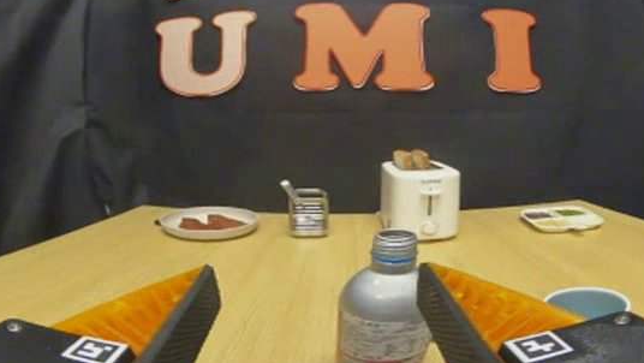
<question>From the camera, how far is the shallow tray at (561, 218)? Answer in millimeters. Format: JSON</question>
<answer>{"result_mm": 722}</answer>
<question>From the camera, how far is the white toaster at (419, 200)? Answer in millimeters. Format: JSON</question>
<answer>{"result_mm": 648}</answer>
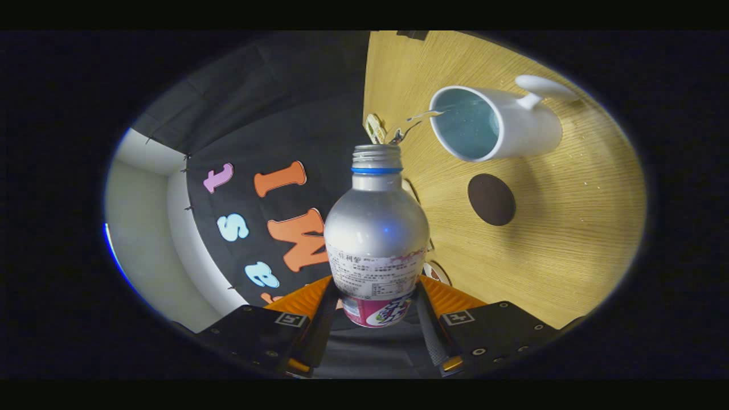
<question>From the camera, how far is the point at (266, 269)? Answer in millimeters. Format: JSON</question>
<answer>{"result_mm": 797}</answer>
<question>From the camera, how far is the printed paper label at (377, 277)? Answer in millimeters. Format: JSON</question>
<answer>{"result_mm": 93}</answer>
